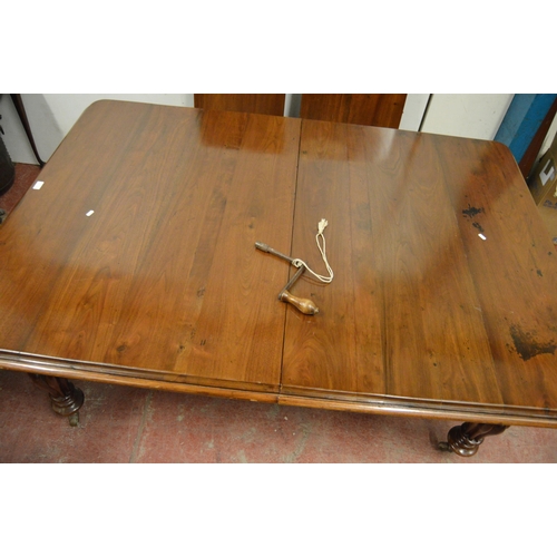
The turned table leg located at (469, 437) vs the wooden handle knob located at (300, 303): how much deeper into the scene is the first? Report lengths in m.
approx. 0.26 m
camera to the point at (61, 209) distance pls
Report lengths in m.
approx. 1.58 m
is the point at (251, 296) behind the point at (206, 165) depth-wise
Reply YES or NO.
NO
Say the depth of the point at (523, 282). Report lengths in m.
approx. 1.54 m
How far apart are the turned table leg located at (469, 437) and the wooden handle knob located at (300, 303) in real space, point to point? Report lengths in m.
approx. 0.68 m
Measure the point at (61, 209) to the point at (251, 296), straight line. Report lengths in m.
approx. 0.58 m
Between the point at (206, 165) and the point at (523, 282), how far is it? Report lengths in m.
approx. 0.94 m
